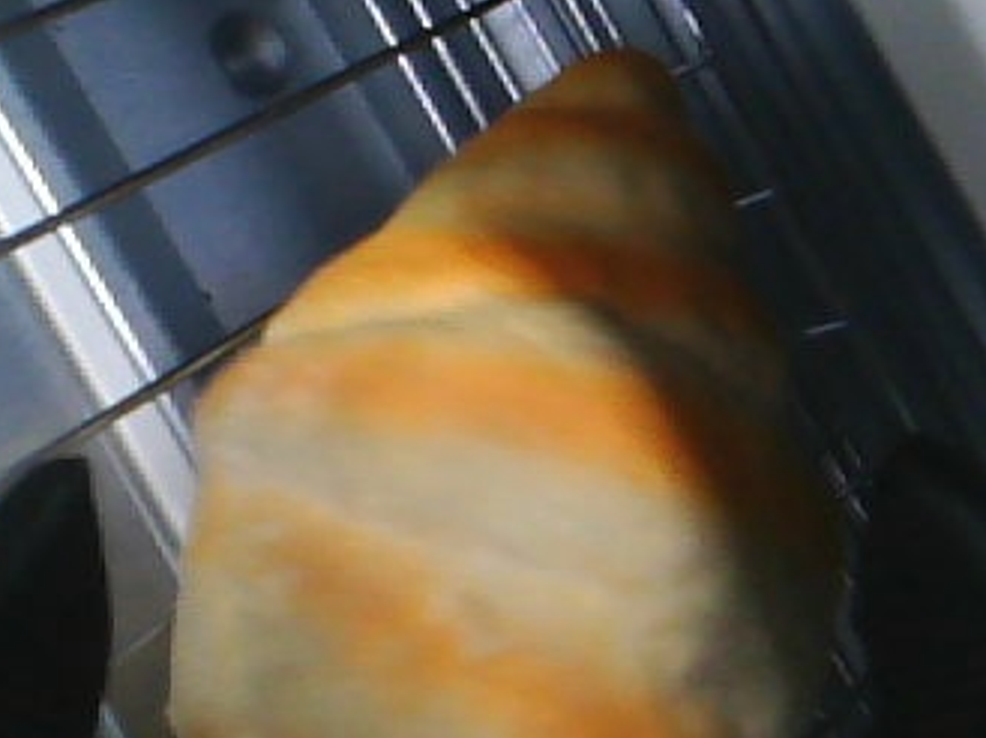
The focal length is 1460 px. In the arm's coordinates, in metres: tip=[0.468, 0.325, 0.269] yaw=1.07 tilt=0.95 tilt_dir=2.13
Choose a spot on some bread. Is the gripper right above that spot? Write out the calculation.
Bread: at (510, 568)
Spot straight below the gripper: (324, 605)
Error right in the picture ≈ 0.013 m
Error up in the picture ≈ 0.003 m
Picture right, in the arm's axes = (cos(yaw), sin(yaw)) = (cos(1.07), sin(1.07)) = (0.480, 0.877)
Picture up, in the arm's axes = (-sin(yaw), cos(yaw)) = (-0.877, 0.480)
Move = error right × picture right + error up × picture up = 0.013 × (0.480, 0.877) + 0.003 × (-0.877, 0.480) = (0.004, 0.013) m
New position = tip + move = (0.468, 0.325) + (0.004, 0.013) = (0.472, 0.338) m
Length of the move = √(0.004² + 0.013²) = 0.014 m
Lined up (within 0.02 m)? 0.014 < 0.02, so yes
